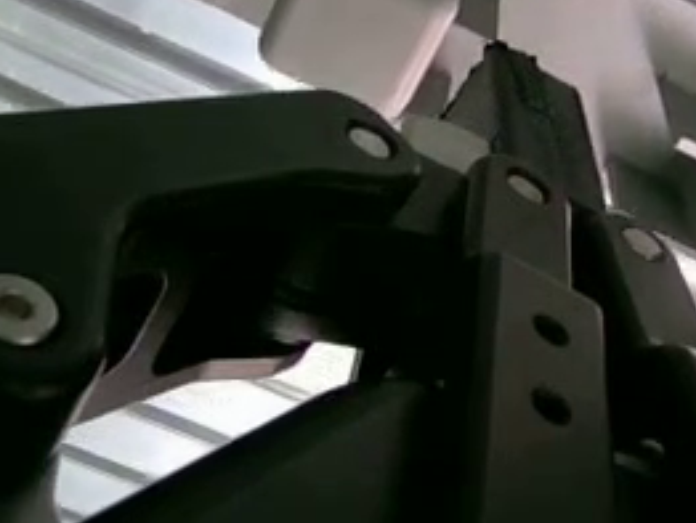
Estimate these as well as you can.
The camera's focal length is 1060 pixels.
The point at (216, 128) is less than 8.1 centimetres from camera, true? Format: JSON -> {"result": false}
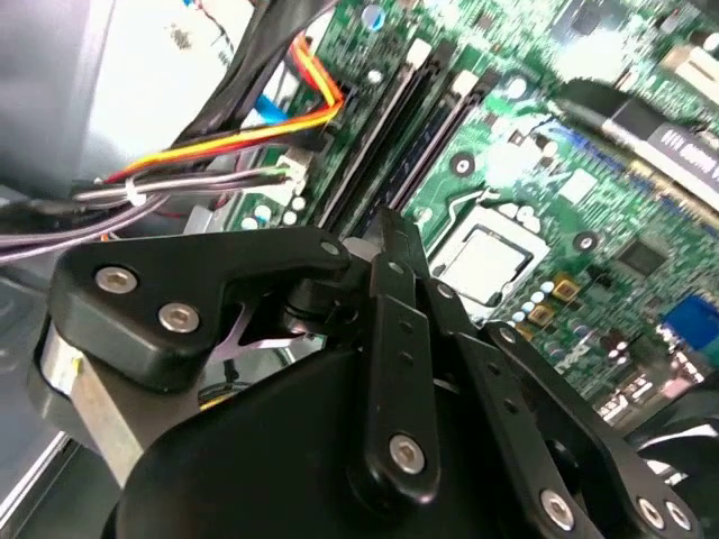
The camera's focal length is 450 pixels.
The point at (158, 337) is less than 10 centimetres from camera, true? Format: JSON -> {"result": true}
